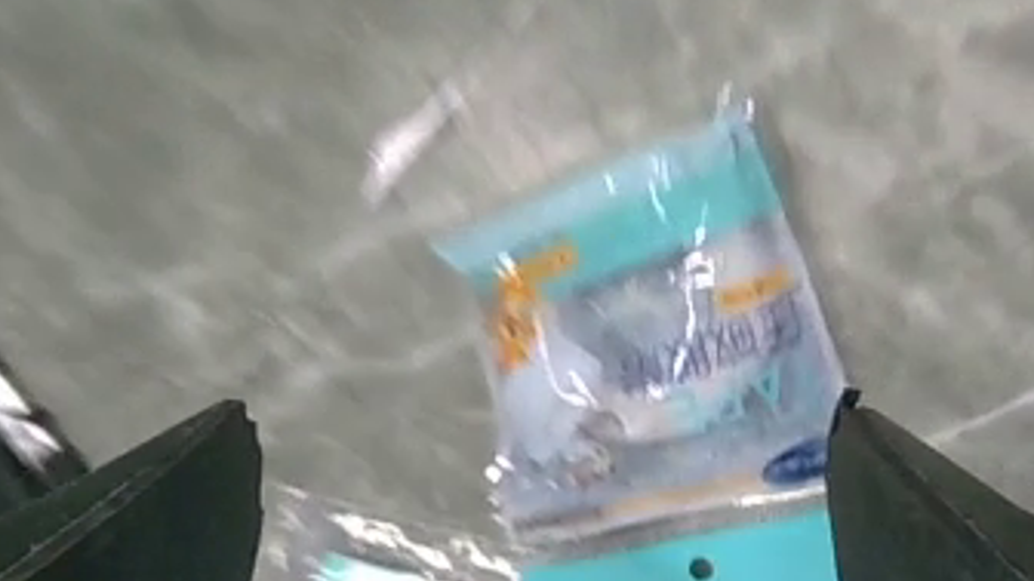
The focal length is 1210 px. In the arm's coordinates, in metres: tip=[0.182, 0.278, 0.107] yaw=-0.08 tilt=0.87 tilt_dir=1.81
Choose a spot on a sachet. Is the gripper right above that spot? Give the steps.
Sachet: at (653, 367)
Spot straight below the gripper: (718, 354)
Offset right in the image ≈ -0.012 m
Offset up in the image ≈ -0.003 m
Image right, in the arm's axes = (cos(yaw), sin(yaw)) = (cos(-0.08), sin(-0.08)) = (0.997, -0.080)
Image up, in the arm's axes = (-sin(yaw), cos(yaw)) = (0.080, 0.997)
Move = offset right × image right + offset up × image up = -0.012 × (0.997, -0.080) + (-0.003) × (0.080, 0.997) = (-0.012, -0.002) m
New position = tip + move = (0.182, 0.278) + (-0.012, -0.002) = (0.170, 0.276) m
Distance to move = √((-0.012)² + (-0.002)²) = 0.012 m
Lined up (within 0.02 m)? 0.012 < 0.02, so yes
